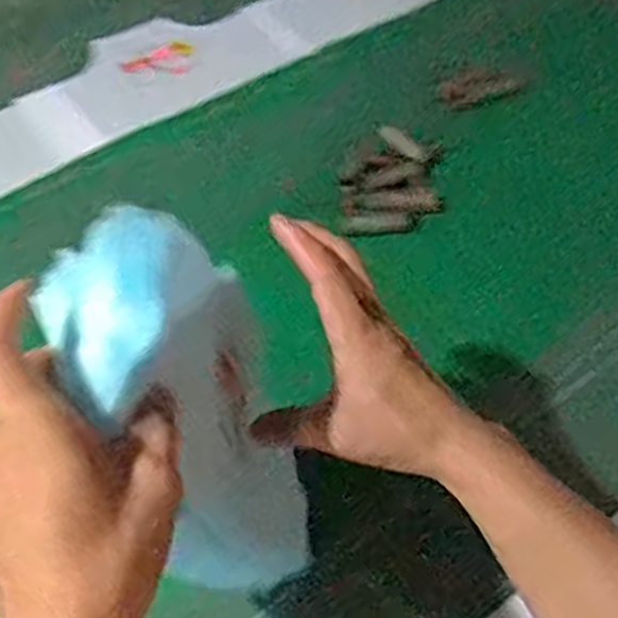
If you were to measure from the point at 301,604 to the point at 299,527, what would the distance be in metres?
0.052

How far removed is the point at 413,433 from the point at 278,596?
0.195 m

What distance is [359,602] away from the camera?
568 mm

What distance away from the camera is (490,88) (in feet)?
2.624

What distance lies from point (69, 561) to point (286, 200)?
526 mm

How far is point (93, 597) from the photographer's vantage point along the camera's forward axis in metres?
0.298

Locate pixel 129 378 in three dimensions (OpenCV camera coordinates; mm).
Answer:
(-74, 29, 339)

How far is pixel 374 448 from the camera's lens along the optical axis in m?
0.442

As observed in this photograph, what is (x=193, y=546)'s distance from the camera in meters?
0.563

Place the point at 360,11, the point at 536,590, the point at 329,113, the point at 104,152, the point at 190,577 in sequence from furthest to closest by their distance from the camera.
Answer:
the point at 360,11 → the point at 329,113 → the point at 104,152 → the point at 190,577 → the point at 536,590

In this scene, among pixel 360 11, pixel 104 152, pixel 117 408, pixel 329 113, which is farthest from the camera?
pixel 360 11

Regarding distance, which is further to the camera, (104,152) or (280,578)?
(104,152)

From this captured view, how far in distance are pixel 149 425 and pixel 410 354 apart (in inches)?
6.85

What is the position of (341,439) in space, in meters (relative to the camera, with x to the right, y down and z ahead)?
(0.017, 0.070, 0.443)

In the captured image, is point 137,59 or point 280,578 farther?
point 137,59

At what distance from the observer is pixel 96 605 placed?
0.298 metres

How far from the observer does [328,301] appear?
453 mm

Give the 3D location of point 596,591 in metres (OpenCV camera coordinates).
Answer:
(0.143, 0.141, 0.413)

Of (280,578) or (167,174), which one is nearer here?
(280,578)

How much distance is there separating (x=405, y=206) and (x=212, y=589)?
386 mm

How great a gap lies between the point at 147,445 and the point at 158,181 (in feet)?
1.536

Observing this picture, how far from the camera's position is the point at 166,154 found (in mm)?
767

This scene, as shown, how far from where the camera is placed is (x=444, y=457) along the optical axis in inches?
17.24
